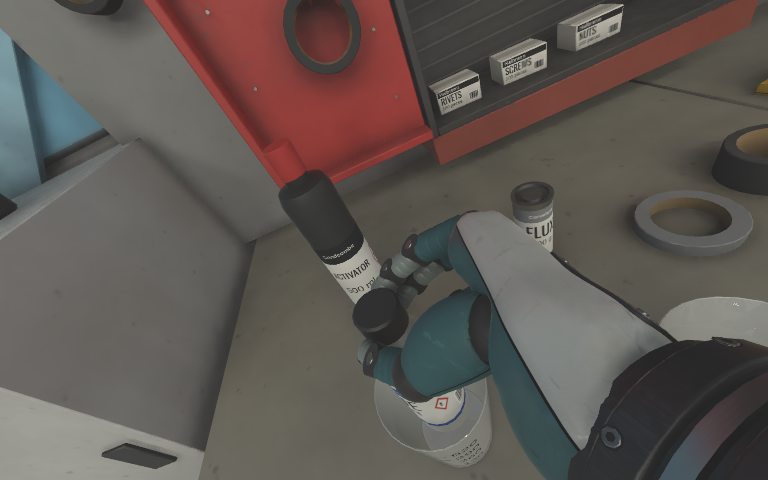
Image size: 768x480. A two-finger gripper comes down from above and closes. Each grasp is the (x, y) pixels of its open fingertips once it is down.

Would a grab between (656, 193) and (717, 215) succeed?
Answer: No

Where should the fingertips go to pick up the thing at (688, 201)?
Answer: [[712, 229], [761, 238]]

